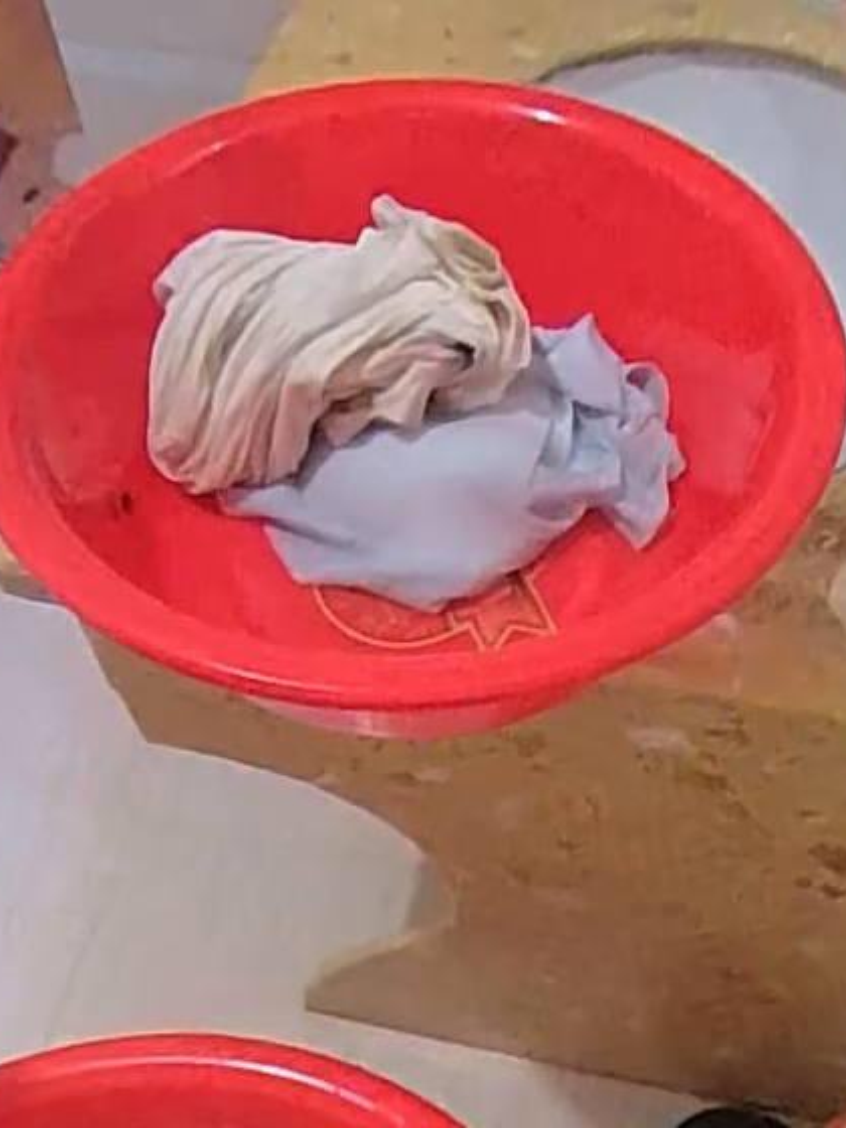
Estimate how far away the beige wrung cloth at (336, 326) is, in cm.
50.7
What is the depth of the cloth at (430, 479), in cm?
51.1
